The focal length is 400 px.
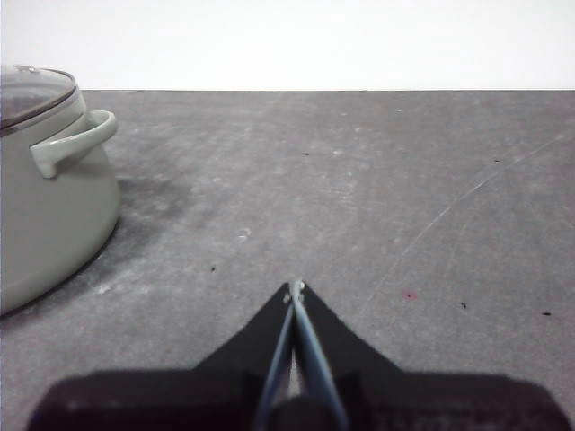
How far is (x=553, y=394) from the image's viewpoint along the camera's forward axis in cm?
22.5

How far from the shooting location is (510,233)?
1.150 feet

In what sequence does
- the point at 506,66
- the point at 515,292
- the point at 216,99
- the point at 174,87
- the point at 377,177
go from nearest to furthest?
1. the point at 515,292
2. the point at 377,177
3. the point at 506,66
4. the point at 216,99
5. the point at 174,87

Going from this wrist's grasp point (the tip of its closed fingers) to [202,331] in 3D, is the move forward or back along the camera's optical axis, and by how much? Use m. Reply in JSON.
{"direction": "forward", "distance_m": 0.148}

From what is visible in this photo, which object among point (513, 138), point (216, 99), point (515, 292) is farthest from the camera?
point (216, 99)

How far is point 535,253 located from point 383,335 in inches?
6.01

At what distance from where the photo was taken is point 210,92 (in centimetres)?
79.9

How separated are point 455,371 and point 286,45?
0.648m

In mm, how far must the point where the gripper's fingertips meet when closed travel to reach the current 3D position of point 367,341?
151

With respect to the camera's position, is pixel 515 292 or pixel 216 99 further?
pixel 216 99

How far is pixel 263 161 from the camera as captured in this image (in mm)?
512

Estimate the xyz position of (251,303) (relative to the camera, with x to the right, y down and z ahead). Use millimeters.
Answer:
(-33, 67, 303)

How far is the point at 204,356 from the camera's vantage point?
26.4cm

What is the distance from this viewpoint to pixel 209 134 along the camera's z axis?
0.607 m

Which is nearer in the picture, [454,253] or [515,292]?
[515,292]

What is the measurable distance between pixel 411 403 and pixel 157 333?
263 millimetres

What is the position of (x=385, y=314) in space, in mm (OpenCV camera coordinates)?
(64, 70, 284)

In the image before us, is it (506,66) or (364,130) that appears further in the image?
(506,66)

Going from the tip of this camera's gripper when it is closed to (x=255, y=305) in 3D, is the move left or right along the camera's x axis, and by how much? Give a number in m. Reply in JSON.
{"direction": "left", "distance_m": 0.029}

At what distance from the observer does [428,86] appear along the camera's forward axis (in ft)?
2.358

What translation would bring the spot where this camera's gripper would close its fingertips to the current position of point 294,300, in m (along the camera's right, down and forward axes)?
(0.000, -0.002, -0.021)

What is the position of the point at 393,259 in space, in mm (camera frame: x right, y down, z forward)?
(82, 37, 333)

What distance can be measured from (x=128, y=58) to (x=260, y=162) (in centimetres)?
49.9

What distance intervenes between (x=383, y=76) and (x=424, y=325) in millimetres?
561

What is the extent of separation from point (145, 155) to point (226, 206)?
7.83 inches

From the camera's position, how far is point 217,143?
57.3 cm

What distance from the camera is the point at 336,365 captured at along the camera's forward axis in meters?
0.080
